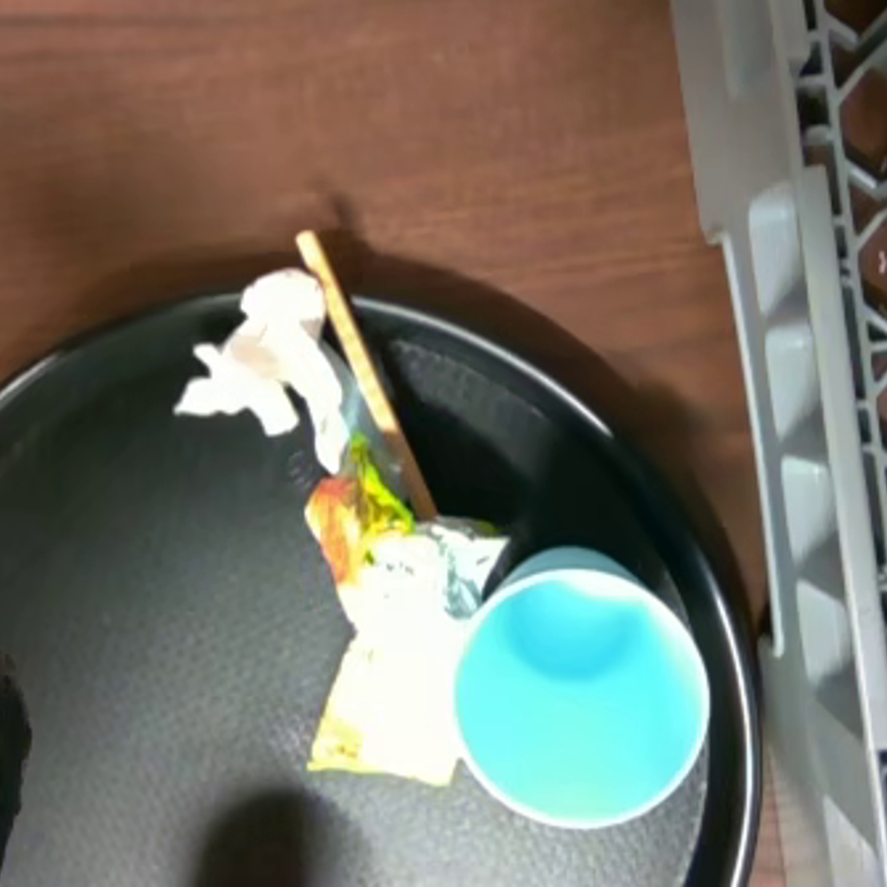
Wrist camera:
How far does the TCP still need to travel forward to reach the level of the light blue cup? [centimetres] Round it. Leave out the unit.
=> 17
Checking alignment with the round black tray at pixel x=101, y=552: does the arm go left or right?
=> left
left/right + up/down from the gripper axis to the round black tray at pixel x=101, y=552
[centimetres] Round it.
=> left by 15 / down by 13
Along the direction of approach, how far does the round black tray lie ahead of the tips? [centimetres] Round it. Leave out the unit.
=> 22
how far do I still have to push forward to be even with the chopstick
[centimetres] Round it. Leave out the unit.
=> 23
